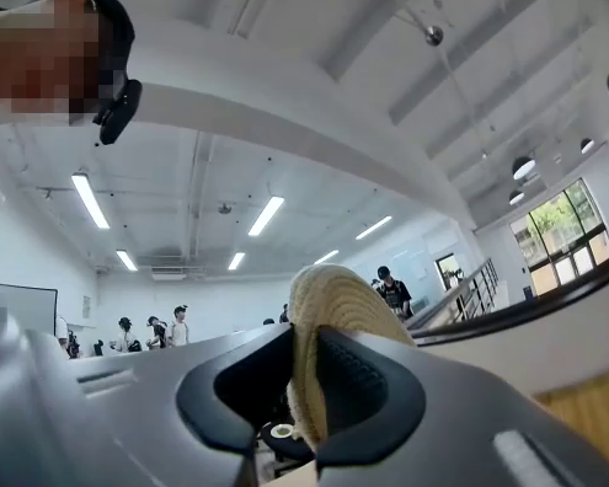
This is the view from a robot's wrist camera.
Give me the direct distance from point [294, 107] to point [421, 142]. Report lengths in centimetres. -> 367.2 cm
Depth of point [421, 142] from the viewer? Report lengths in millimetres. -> 3264 mm
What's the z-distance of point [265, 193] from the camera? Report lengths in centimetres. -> 368.2 cm
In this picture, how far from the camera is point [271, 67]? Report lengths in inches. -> 44.7 in
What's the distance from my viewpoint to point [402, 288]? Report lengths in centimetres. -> 240.5 cm
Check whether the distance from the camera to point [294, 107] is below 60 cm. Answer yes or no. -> No
